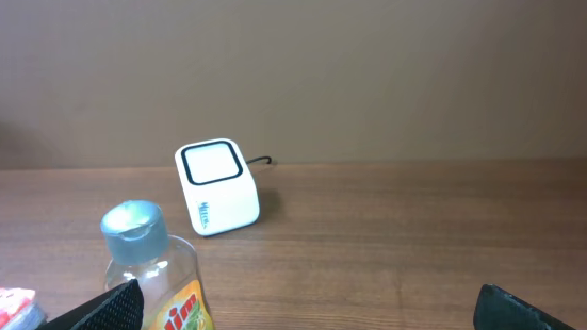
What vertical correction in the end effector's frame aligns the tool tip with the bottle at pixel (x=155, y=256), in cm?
Down: 4.9 cm.

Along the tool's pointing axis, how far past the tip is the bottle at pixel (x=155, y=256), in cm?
About 8.2 cm.

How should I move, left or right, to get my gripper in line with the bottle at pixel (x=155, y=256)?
Left.

